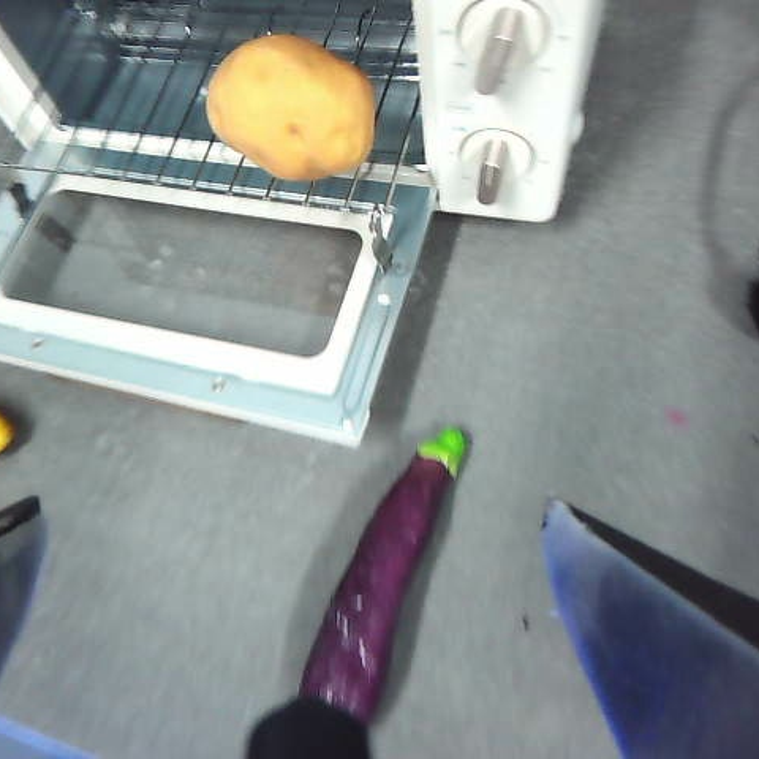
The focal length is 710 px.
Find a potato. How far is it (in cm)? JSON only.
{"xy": [293, 106], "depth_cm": 32.9}
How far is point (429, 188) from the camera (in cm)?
41.1
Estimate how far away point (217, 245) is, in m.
0.485
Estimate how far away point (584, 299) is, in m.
0.410
